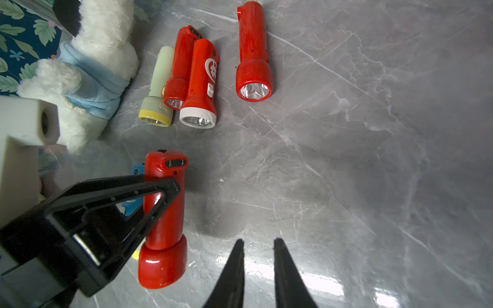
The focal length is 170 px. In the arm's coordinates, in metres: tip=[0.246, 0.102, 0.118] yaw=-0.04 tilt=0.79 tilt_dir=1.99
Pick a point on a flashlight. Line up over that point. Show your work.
Flashlight: pixel (165, 226)
Going straight down, the gripper lands at: (295, 220)
Error right in the image ≈ -0.108 m
Error up in the image ≈ -0.002 m
Image right, in the arm's axes = (cos(yaw), sin(yaw)) = (cos(-0.04), sin(-0.04)) = (0.999, -0.040)
Image up, in the arm's axes = (-sin(yaw), cos(yaw)) = (0.040, 0.999)
Move = error right * image right + error up * image up = -0.108 * (0.999, -0.040) + (-0.002) * (0.040, 0.999) = (-0.108, 0.002) m
Target = tip + move = (0.246, 0.102) + (-0.108, 0.002) = (0.138, 0.104) m
Length of the move = sqrt((-0.108)^2 + 0.002^2) = 0.108 m
Lined up before the move (within 0.02 m)? 0.108 >= 0.02, so no
